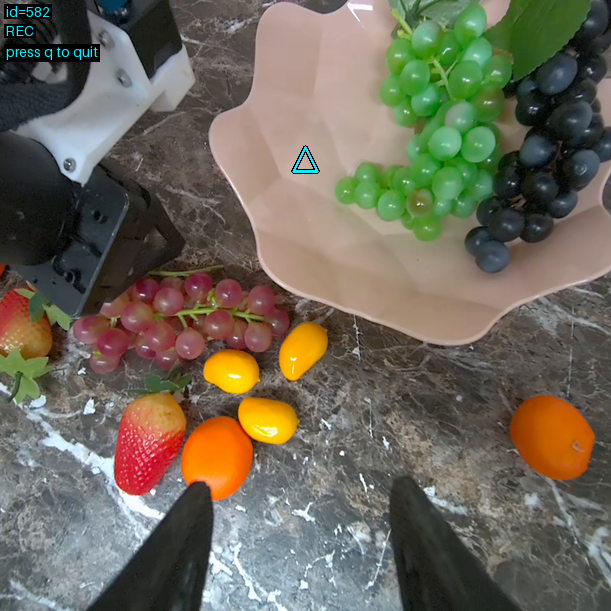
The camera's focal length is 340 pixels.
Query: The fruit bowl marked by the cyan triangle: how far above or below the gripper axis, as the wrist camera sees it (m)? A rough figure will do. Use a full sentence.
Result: To bring the jaws onto the fruit bowl marked by the cyan triangle vertically in the wrist view, the gripper should travel 0.06 m up.
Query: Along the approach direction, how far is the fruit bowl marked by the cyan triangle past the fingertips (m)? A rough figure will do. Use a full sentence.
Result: The approach-axis offset between the TCP and the fruit bowl marked by the cyan triangle is 0.21 m.
